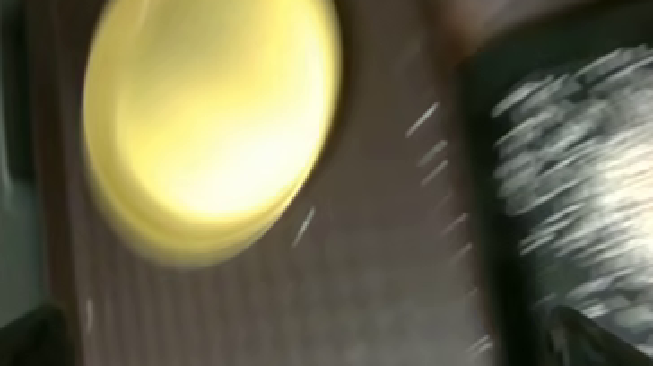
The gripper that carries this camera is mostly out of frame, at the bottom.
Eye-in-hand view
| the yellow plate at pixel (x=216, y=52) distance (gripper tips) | 0.267m. |
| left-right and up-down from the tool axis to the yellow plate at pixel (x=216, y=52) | Left 0.051m, down 0.023m. |
